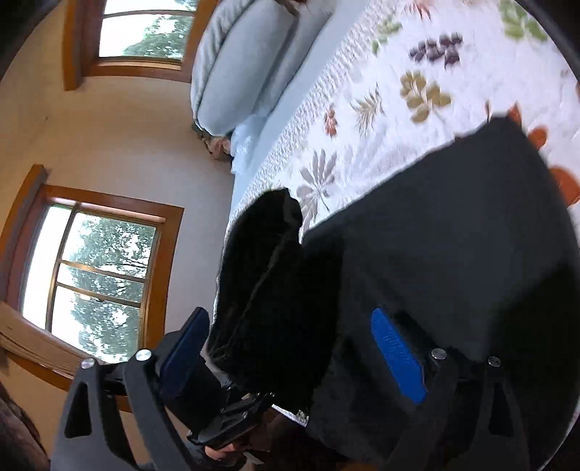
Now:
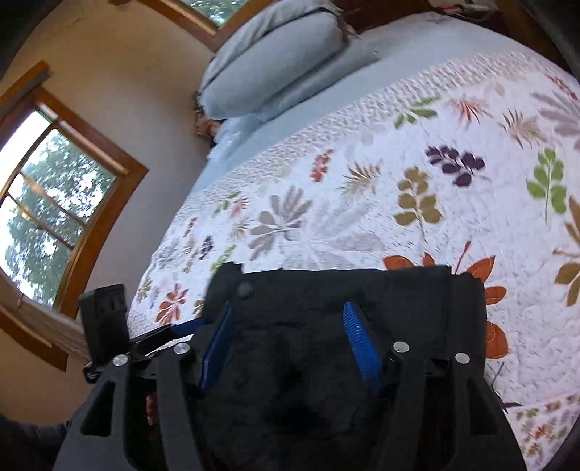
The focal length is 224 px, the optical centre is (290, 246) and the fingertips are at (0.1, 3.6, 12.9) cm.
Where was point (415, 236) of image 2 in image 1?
[437, 125]
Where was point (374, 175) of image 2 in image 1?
[377, 99]
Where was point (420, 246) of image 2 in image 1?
[446, 131]
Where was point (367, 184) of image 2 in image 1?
[375, 109]
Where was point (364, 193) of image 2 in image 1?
[376, 118]
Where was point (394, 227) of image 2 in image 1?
[415, 129]
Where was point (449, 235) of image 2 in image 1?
[466, 107]
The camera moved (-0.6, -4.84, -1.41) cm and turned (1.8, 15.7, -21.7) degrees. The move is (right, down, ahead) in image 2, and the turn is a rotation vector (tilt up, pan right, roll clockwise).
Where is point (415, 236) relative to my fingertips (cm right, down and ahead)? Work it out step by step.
Same point in image 1: (437, 125)
Lens distortion: too large to triangulate
Depth ≈ 20.7 cm
Right of the camera ≈ 13.0 cm
Down from the camera ≈ -1.1 cm
Offset = (right, down, depth) - fingertips = (13.0, -1.1, 20.7) - (0.1, 3.6, 12.9) = (12.9, -4.7, 7.8) cm
If I closed now, would that point be between the fingertips? no
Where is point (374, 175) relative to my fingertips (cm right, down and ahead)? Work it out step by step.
Same point in image 1: (377, 99)
Lens distortion: too large to triangulate
Depth ≈ 30.2 cm
Right of the camera ≈ 12.4 cm
Down from the camera ≈ -10.5 cm
Offset = (right, down, depth) - fingertips = (12.4, -10.5, 30.2) - (0.1, 3.6, 12.9) = (12.3, -14.1, 17.3) cm
If I closed now, would that point be between the fingertips? no
